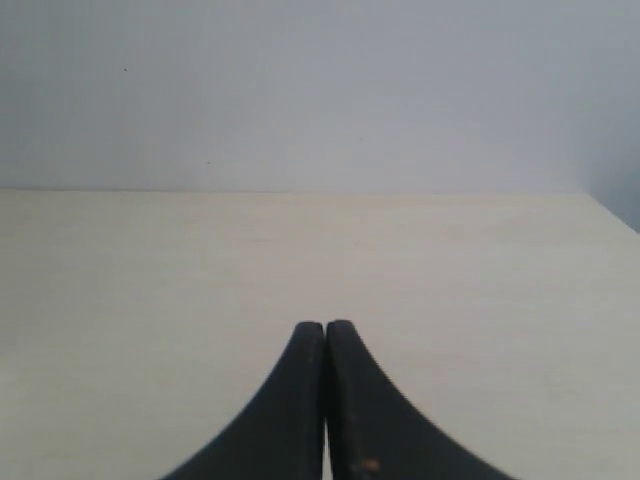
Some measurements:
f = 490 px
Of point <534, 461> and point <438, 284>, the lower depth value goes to point <534, 461>.
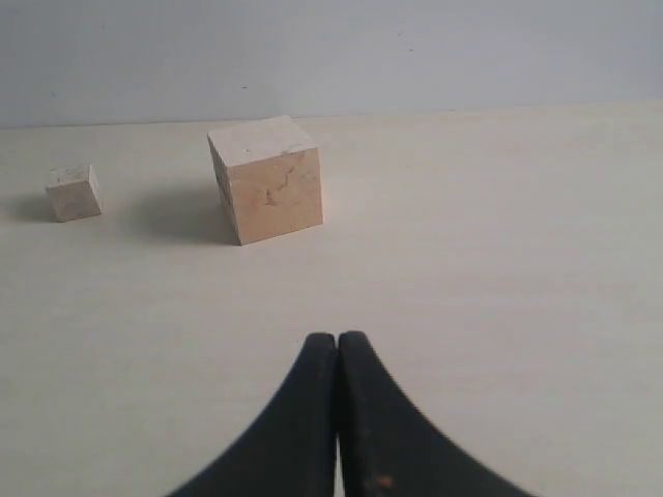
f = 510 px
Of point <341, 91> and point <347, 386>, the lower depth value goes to point <347, 386>.
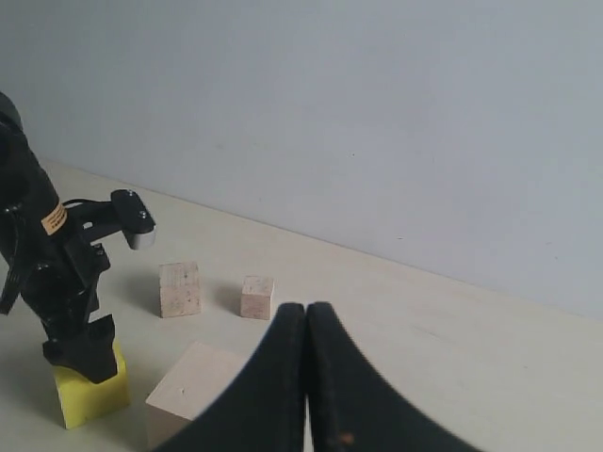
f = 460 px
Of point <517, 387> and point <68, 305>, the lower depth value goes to point <68, 305>.
